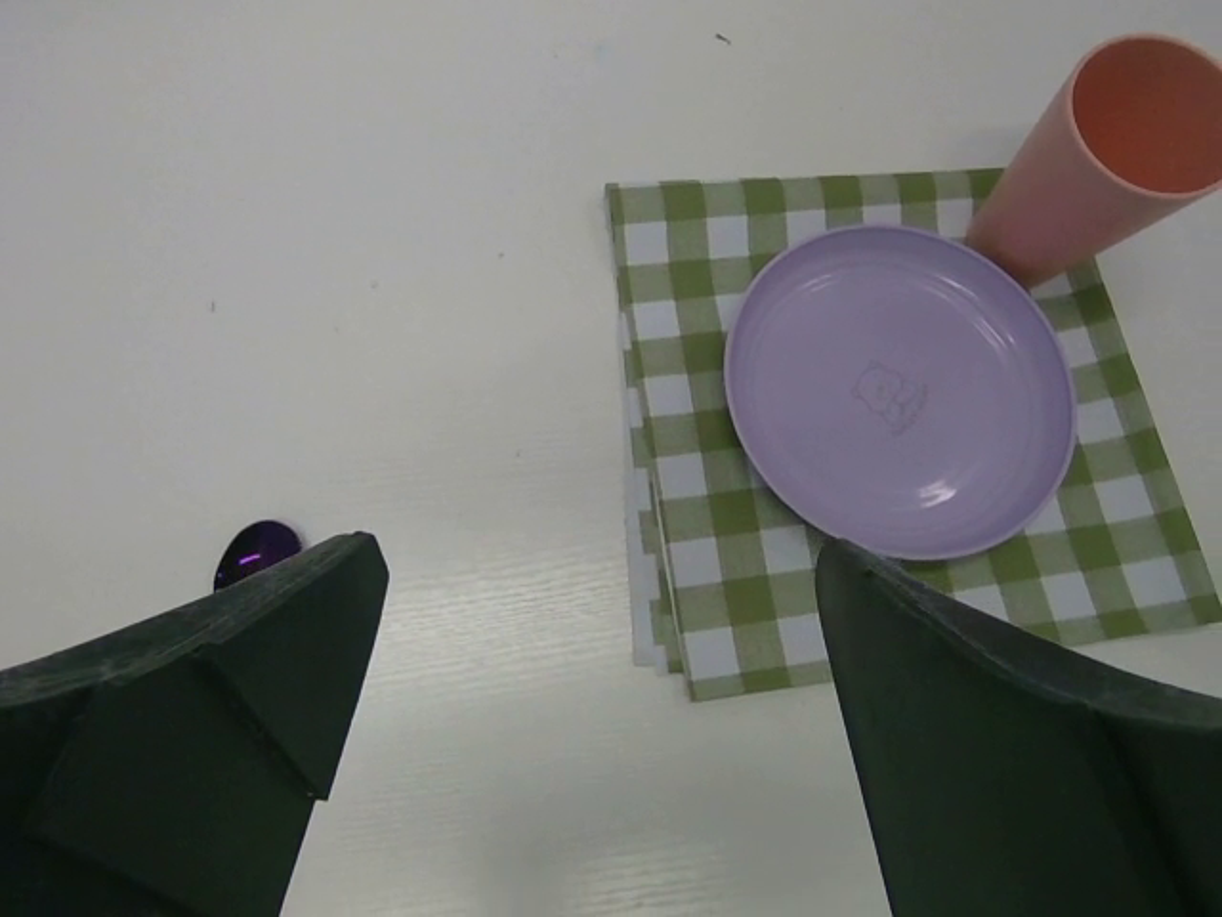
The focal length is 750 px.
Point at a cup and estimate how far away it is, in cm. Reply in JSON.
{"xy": [1121, 151], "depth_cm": 40.9}
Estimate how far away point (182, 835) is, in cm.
8.5
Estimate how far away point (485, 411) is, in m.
0.417
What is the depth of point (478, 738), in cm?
36.7
